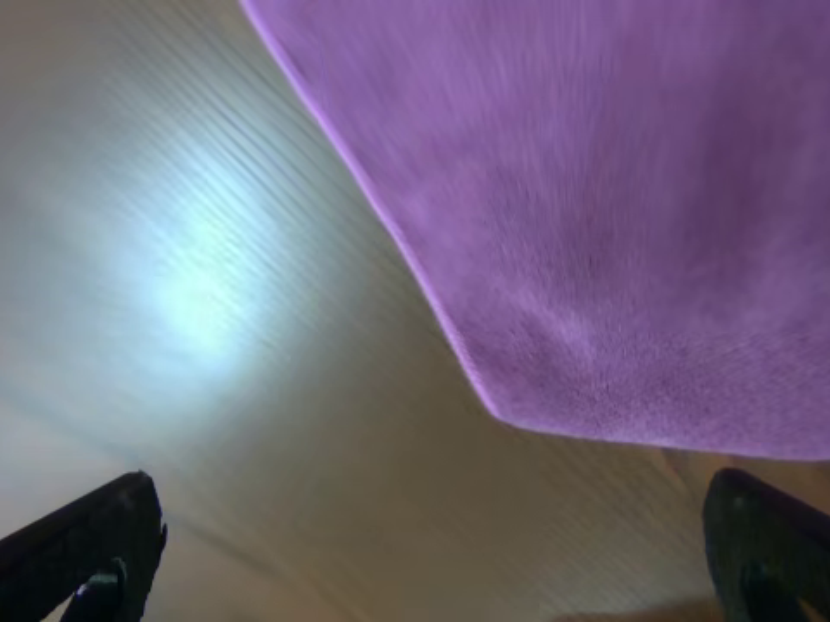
Tell me the sideways distance I'd have to cover to line up with the fluffy purple cloth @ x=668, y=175.
right by 82 mm
